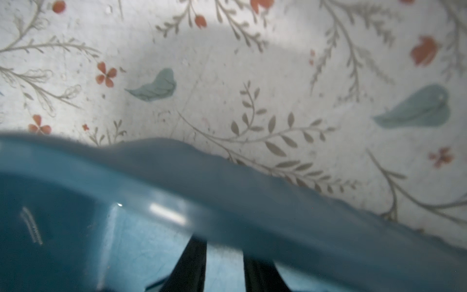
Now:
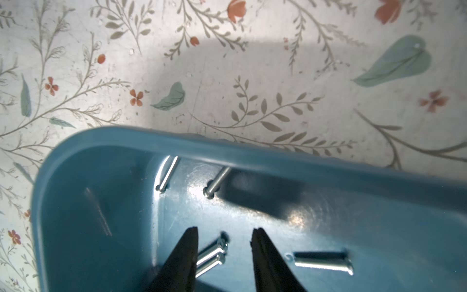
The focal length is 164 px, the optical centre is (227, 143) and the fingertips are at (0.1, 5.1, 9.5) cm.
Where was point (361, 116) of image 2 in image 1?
[371, 158]
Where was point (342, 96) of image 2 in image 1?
[358, 132]
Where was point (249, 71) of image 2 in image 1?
[262, 78]
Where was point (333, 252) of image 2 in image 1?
[314, 291]
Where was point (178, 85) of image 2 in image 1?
[168, 72]
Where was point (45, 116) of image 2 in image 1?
out of view
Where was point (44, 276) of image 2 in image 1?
out of view
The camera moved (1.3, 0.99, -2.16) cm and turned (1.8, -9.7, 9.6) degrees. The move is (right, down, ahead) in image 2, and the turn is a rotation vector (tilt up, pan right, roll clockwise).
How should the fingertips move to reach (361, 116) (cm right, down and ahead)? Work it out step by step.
Same point in image 1: (371, 158)
Lens distortion: small
Corrected for the turn = (371, 158) rotated by (-1.8, 9.7, -9.6) degrees = (431, 135)
Shift in x = 431 - 361 = 70 px
Pixels from centre = 431 - 227 = 204 px
Depth = (focal length * move right - pixels from centre * move ahead) / shift = (164 * 1.3 - 204 * (-2.16)) / 70 = (213.2 - (-440.64)) / 70 = 653.84 / 70 = 9.3 cm
Right of the camera ≈ 7.7 cm
Down from the camera ≈ -1.4 cm
Offset = (right, down, depth) - fingertips = (7.7, -1.4, 9.3) - (0.1, 5.1, 9.5) = (7.6, -6.5, -0.2) cm
Would the fingertips close on that exact spot? no
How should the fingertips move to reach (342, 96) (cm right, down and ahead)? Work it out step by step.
Same point in image 1: (358, 132)
Lens distortion: small
Corrected for the turn = (358, 132) rotated by (-1.8, 9.7, -9.6) degrees = (406, 108)
Shift in x = 406 - 342 = 64 px
Pixels from centre = 406 - 227 = 179 px
Depth = (focal length * move right - pixels from centre * move ahead) / shift = (164 * 1.3 - 179 * (-2.16)) / 64 = (213.2 - (-386.64)) / 64 = 599.84 / 64 = 9.4 cm
Right of the camera ≈ 6.6 cm
Down from the camera ≈ -2.5 cm
Offset = (right, down, depth) - fingertips = (6.6, -2.5, 9.4) - (0.1, 5.1, 9.5) = (6.5, -7.6, -0.1) cm
Would the fingertips close on that exact spot? no
